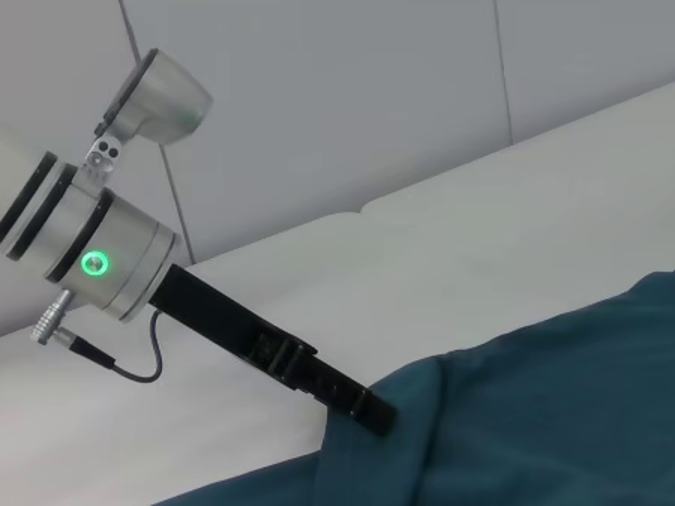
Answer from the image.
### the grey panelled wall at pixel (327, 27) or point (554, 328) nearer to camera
point (554, 328)

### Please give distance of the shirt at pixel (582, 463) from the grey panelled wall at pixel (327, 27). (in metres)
roughly 0.501 meters

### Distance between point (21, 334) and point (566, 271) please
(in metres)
roughly 0.455 meters

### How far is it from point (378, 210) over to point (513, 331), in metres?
roughly 0.313 meters

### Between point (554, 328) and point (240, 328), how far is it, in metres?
roughly 0.215 meters

